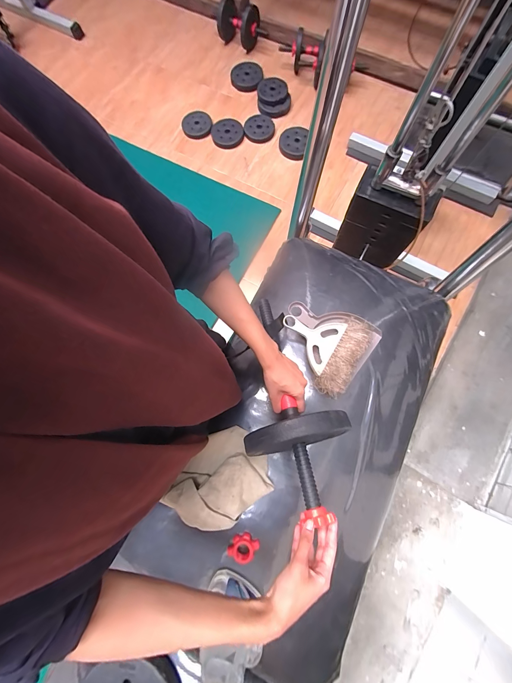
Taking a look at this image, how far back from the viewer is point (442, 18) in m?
1.675

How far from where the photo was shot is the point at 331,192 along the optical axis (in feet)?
4.802

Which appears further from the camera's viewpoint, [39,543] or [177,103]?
[177,103]

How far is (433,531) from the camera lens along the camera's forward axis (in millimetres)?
1015

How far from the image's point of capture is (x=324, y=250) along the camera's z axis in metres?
0.716

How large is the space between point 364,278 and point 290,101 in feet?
4.692

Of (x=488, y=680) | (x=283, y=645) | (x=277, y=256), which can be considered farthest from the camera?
(x=488, y=680)

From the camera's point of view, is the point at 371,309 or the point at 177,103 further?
the point at 177,103

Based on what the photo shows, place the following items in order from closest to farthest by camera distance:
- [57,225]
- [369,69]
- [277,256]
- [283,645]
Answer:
[57,225]
[283,645]
[277,256]
[369,69]

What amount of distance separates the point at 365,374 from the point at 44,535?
555 mm

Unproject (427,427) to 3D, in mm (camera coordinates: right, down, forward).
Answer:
(708, 354, 1136)

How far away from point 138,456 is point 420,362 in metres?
0.619

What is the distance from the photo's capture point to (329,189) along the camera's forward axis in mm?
1461

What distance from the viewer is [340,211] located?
4.742ft

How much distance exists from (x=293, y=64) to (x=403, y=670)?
273.4 cm

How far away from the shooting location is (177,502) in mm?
471

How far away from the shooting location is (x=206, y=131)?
1.483 meters

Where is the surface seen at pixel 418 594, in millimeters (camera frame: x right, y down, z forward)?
(562, 874, 949)

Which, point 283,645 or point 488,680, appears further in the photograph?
point 488,680

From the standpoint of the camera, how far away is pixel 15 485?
0.135m

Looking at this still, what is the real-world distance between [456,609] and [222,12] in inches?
128.34

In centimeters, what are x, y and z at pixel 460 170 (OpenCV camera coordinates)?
(102.8, -85.9, 138.0)

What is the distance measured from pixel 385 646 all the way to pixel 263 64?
9.090 feet
